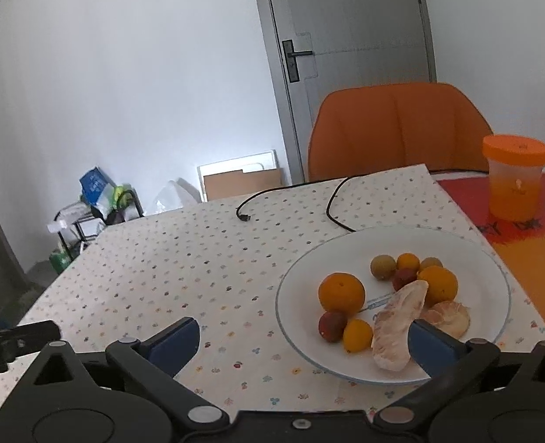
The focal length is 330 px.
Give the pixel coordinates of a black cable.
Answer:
(329, 205)

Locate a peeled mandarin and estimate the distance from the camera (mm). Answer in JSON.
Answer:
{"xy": [450, 316], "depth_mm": 230}

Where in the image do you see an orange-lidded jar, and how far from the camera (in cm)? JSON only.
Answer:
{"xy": [514, 176], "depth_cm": 34.0}

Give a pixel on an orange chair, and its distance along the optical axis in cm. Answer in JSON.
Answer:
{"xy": [397, 128], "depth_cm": 75.2}

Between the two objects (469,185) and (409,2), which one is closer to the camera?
(469,185)

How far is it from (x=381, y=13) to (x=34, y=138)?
237.4 cm

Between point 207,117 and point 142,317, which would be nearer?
point 142,317

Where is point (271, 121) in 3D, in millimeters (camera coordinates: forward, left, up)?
(1735, 11, 547)

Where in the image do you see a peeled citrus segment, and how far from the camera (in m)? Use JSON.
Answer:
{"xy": [397, 325], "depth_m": 0.230}

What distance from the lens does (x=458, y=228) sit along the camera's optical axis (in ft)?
1.229

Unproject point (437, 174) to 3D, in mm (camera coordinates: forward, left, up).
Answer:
(555, -307, 92)

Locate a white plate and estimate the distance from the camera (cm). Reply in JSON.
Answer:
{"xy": [485, 290], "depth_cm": 23.9}

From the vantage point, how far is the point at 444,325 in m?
0.225

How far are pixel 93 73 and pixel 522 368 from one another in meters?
2.214

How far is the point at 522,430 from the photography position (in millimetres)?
37

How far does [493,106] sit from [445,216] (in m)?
0.983

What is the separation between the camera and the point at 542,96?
687mm

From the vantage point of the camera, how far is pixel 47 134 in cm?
183.8

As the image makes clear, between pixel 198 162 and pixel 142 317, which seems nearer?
pixel 142 317

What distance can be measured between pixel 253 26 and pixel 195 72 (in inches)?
15.91

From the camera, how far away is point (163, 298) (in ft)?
1.274

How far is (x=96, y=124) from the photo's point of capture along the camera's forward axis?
1810 mm

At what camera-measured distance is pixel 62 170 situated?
1.953m
